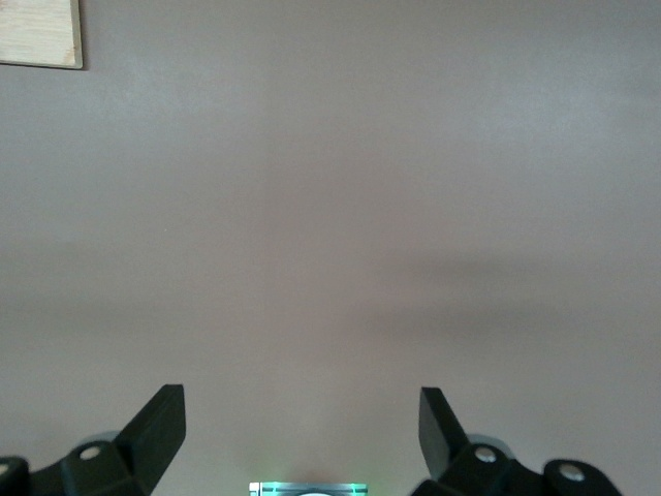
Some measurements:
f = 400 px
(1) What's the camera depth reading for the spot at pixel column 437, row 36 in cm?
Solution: 51.3
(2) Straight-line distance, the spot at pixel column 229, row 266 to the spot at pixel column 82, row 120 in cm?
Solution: 27.0
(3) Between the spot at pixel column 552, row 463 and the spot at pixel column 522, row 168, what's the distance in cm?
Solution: 53.0
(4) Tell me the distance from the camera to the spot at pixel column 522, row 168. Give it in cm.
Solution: 55.7
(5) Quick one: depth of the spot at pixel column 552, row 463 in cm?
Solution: 9.9
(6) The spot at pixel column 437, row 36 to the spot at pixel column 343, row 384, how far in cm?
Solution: 51.3
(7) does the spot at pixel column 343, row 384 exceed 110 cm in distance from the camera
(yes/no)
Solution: no
